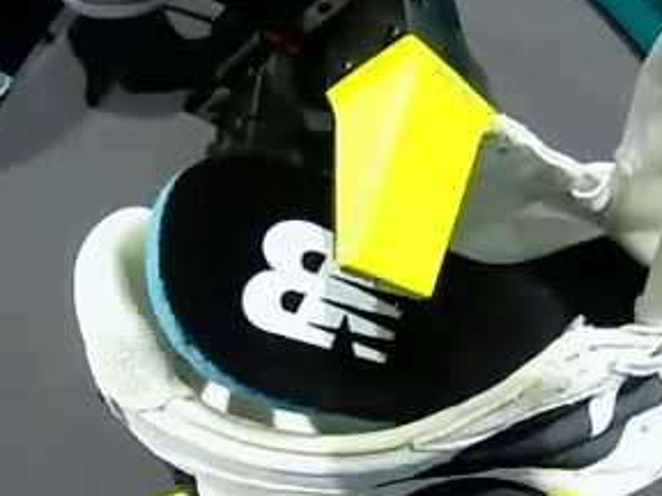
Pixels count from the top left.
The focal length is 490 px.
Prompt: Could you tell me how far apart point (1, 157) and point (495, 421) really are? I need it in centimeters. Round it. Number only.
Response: 40

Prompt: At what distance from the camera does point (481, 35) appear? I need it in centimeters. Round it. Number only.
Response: 37

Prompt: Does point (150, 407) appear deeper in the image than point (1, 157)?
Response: No

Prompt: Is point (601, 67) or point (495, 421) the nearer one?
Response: point (495, 421)

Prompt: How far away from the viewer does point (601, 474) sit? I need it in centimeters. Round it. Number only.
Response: 15

